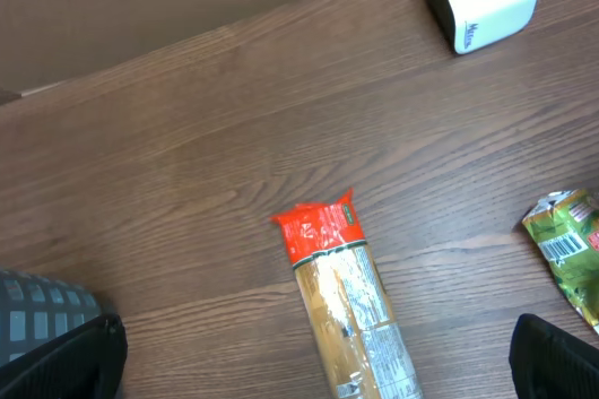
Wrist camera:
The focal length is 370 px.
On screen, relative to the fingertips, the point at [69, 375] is lower.
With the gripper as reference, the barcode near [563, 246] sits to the right.
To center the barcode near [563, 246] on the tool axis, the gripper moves 0.218 metres right and 0.100 metres down.
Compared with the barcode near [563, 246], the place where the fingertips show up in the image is lower.
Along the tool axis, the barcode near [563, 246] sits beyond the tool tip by 0.197 metres.
